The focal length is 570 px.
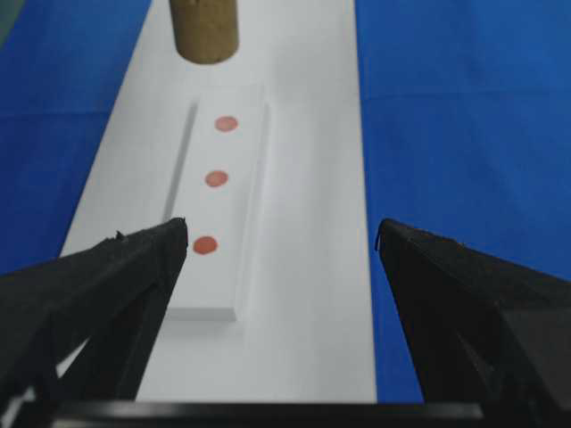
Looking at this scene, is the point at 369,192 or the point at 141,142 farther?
the point at 141,142

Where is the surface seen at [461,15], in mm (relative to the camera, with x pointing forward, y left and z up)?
(584, -192, 202)

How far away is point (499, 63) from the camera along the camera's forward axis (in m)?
0.529

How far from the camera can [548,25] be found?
0.560 meters

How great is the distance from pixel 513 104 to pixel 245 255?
27.7 centimetres

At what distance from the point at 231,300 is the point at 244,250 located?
0.145 feet

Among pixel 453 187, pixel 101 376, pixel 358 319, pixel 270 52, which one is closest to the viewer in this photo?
pixel 101 376

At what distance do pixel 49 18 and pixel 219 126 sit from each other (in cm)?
32.6

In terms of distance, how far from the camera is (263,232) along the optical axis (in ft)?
1.381

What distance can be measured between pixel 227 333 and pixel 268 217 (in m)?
0.100

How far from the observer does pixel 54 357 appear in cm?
9.2

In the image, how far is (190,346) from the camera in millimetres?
365

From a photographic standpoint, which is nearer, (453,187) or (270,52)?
(453,187)

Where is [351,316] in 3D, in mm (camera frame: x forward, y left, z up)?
(369, -50, -69)

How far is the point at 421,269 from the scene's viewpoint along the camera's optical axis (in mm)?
127

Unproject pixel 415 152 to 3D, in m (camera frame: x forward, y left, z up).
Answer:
(0.465, -0.114, 0.048)

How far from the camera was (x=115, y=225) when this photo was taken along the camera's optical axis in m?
0.438

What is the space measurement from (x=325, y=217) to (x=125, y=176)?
172 millimetres

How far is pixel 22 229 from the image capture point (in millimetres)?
450

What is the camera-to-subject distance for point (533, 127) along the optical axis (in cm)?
47.2

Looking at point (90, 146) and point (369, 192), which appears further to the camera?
point (90, 146)

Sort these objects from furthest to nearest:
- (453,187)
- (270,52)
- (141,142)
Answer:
(270,52) → (141,142) → (453,187)

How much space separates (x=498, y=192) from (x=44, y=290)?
15.43 inches
